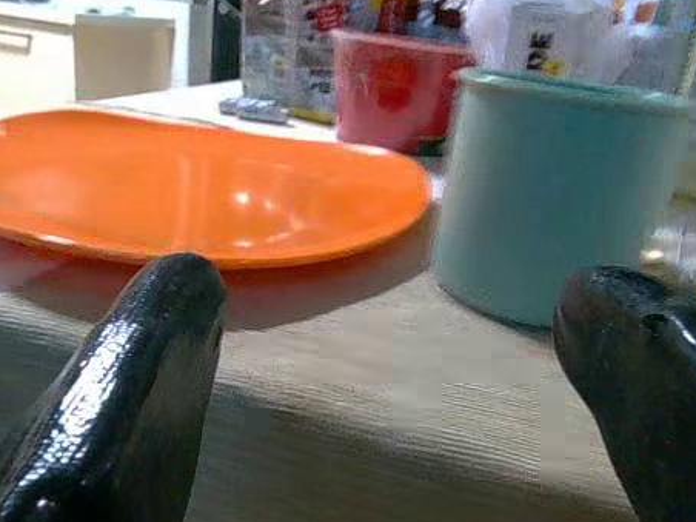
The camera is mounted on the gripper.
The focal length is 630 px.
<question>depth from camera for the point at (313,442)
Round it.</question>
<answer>About 16 centimeters.</answer>
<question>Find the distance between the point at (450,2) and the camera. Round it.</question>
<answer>About 54 centimeters.</answer>
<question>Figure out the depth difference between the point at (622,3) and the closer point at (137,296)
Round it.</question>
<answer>About 37 centimeters.</answer>
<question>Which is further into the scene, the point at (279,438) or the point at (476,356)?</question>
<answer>The point at (476,356).</answer>
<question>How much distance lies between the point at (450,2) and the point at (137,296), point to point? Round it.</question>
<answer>About 53 centimeters.</answer>
